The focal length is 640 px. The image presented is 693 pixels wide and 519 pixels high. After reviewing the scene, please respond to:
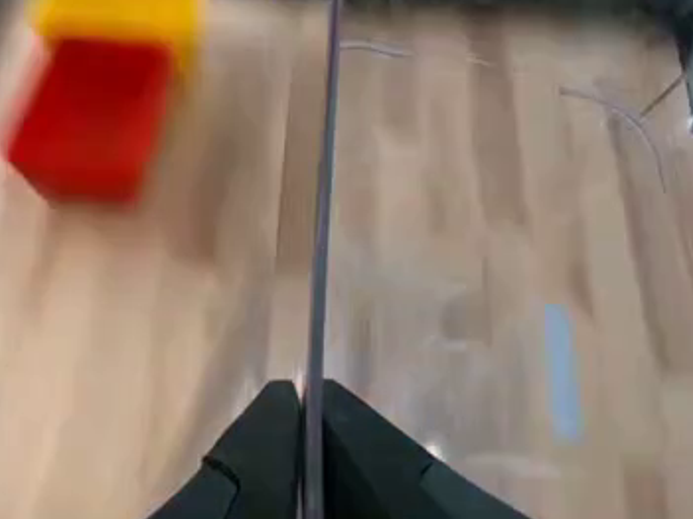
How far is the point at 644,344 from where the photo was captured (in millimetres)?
555

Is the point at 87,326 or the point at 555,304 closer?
the point at 87,326

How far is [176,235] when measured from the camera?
54.3 cm

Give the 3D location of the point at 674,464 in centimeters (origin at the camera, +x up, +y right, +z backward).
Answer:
(-15.2, 23.8, -49.9)

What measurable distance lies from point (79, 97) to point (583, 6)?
0.57m

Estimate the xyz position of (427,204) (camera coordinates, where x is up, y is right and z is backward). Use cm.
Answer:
(4.9, 7.1, -60.4)

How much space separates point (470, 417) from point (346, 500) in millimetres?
438

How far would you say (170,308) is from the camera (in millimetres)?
503

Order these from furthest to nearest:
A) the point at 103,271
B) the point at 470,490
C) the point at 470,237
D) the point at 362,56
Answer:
the point at 362,56
the point at 470,237
the point at 103,271
the point at 470,490

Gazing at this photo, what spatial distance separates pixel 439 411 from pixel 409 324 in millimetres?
75

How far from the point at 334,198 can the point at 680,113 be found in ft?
1.25

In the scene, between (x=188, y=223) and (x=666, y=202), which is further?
(x=666, y=202)

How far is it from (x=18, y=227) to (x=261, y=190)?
0.22 meters

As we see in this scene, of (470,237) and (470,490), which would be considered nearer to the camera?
(470,490)

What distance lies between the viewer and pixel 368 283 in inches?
21.49

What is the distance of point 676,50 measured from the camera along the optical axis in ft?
2.56

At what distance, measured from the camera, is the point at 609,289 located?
0.58 m

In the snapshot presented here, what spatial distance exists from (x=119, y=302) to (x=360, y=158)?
10.46 inches

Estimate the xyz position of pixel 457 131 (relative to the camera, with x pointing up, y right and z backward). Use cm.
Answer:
(12.5, 10.5, -66.2)

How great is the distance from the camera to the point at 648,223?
0.63m

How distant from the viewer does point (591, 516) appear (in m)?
0.47

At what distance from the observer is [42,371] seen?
455mm

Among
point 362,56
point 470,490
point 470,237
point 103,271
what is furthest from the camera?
point 362,56
